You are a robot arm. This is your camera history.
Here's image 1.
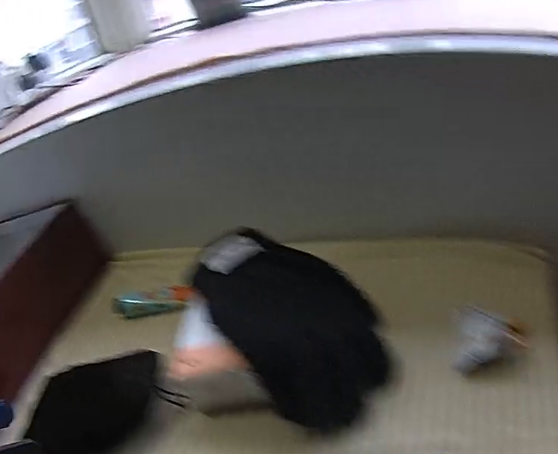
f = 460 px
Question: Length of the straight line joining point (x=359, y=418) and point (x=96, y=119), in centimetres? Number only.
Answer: 39.2

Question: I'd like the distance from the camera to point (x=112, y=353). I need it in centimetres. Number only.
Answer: 42.4

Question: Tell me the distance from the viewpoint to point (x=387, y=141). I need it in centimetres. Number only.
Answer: 38.8

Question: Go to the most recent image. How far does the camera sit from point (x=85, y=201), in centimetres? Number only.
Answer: 53.6

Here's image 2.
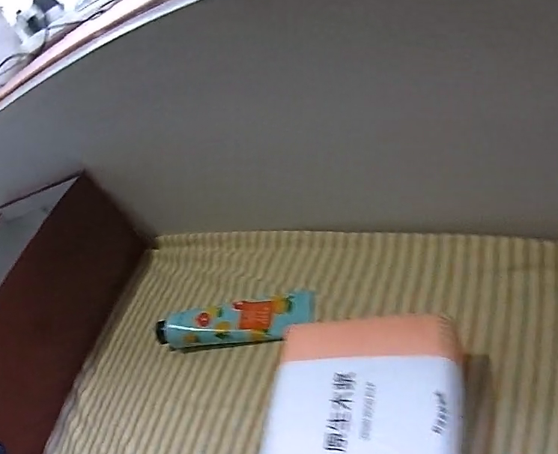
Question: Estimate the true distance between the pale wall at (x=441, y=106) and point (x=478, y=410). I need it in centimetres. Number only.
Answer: 15.9

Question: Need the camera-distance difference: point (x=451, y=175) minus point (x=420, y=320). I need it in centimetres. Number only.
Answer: 5.5

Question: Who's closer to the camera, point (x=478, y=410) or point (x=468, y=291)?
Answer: point (x=478, y=410)

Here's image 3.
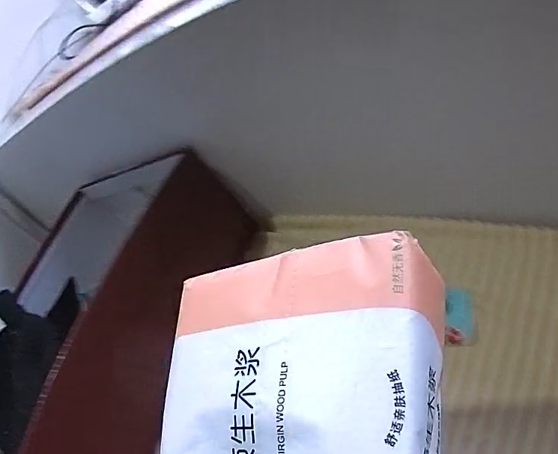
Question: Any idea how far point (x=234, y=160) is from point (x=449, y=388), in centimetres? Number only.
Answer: 22.5

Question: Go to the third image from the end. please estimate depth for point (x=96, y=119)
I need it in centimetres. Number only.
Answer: 46.2

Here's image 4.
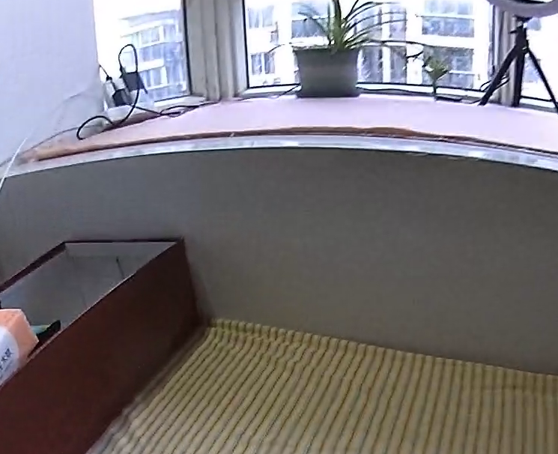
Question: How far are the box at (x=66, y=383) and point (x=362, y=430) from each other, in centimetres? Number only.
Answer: 23.5

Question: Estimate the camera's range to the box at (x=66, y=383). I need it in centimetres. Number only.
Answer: 31.7

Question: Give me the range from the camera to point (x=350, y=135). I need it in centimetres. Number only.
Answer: 42.8

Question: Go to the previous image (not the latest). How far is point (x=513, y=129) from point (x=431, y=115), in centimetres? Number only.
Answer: 4.5

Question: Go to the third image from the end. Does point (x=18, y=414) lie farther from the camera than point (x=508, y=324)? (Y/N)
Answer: Y

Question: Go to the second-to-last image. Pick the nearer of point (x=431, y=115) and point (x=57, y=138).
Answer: point (x=431, y=115)

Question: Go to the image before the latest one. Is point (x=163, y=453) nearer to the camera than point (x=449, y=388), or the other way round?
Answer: point (x=163, y=453)

